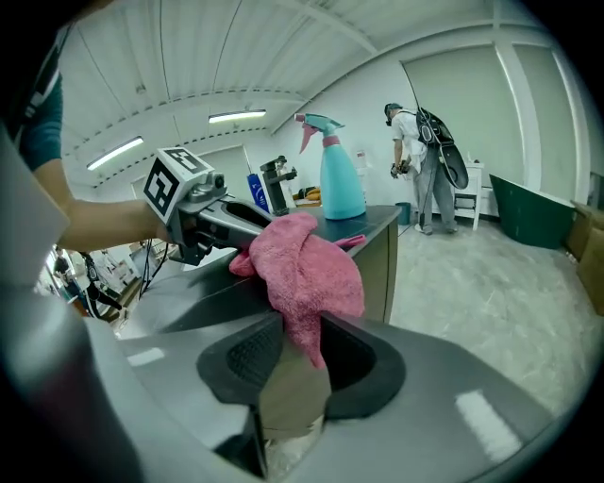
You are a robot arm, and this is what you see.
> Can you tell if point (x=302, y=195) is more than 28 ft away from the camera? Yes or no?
no
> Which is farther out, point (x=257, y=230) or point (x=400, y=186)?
point (x=400, y=186)
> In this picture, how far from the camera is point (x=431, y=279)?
2.9 ft
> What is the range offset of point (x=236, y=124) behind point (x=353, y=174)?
9.5 ft
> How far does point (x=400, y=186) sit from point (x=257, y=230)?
9.7 ft
